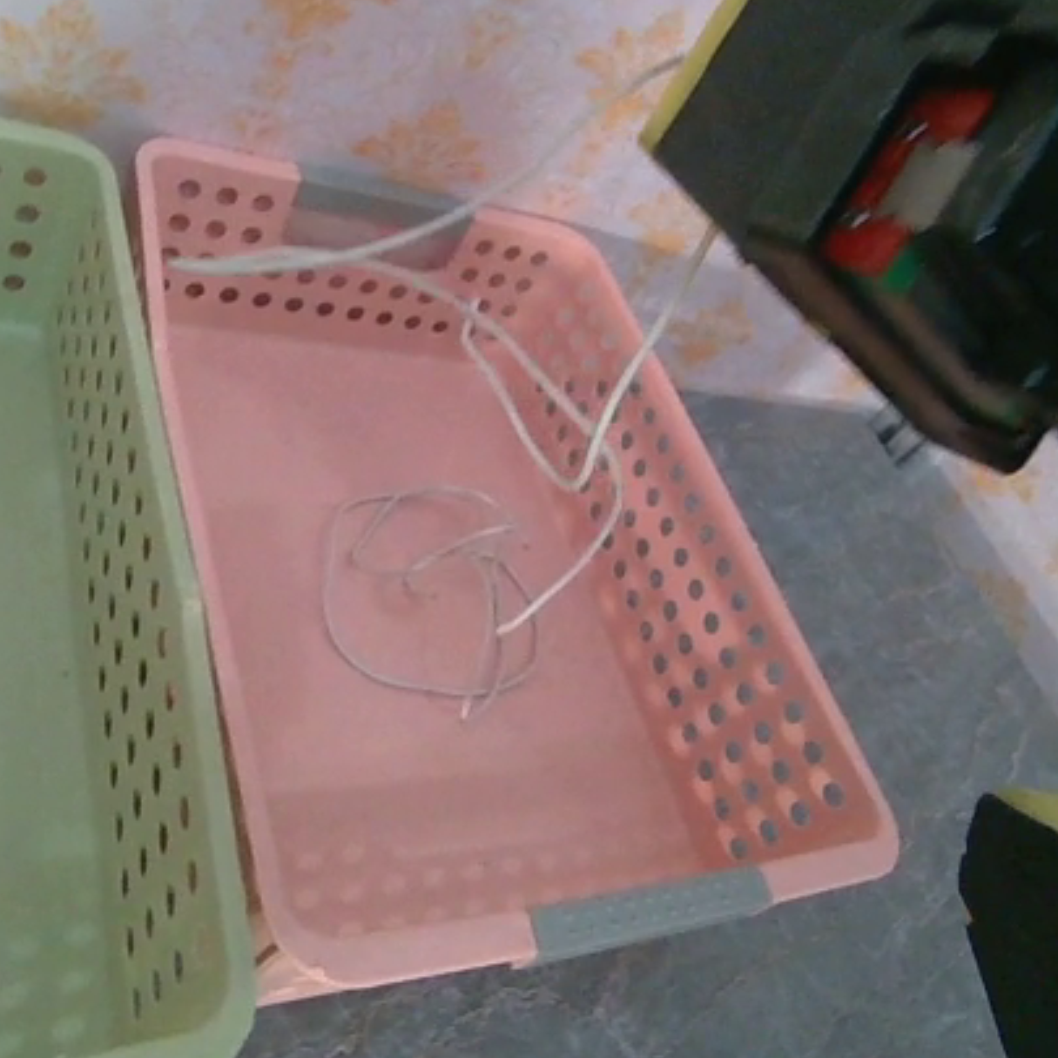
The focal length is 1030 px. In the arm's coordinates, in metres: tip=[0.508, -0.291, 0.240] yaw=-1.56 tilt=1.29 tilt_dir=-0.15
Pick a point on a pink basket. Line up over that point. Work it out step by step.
Pink basket: at (730, 649)
Spot straight below the gripper: below the image
Gap right in the image ~ 0.194 m
Gap up in the image ~ 0.182 m
Image right, in the arm's axes = (cos(yaw), sin(yaw)) = (cos(-1.56), sin(-1.56)) = (0.011, -1.000)
Image up, in the arm's axes = (-sin(yaw), cos(yaw)) = (1.000, 0.011)
Move = gap right * image right + gap up * image up = 0.194 * (0.011, -1.000) + 0.182 * (1.000, 0.011) = (0.184, -0.192) m
Goal = tip + move = (0.508, -0.291) + (0.184, -0.192) = (0.692, -0.483) m
Distance to move = sqrt(0.184**2 + (-0.192)**2) = 0.266 m
Lined up to begin with (within 0.02 m)? 0.266 >= 0.02, so no
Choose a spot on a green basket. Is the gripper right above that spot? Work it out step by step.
Green basket: at (116, 492)
Spot straight below the gripper: below the image
Gap right in the image ~ -0.029 m
Gap up in the image ~ 0.171 m
Image right, in the arm's axes = (cos(yaw), sin(yaw)) = (cos(-1.56), sin(-1.56)) = (0.011, -1.000)
Image up, in the arm's axes = (-sin(yaw), cos(yaw)) = (1.000, 0.011)
Move = gap right * image right + gap up * image up = -0.029 * (0.011, -1.000) + 0.171 * (1.000, 0.011) = (0.171, 0.031) m
Goal = tip + move = (0.508, -0.291) + (0.171, 0.031) = (0.679, -0.260) m
Distance to move = sqrt(0.171**2 + 0.031**2) = 0.174 m
Lined up (within 0.02 m)? 0.174 >= 0.02, so no
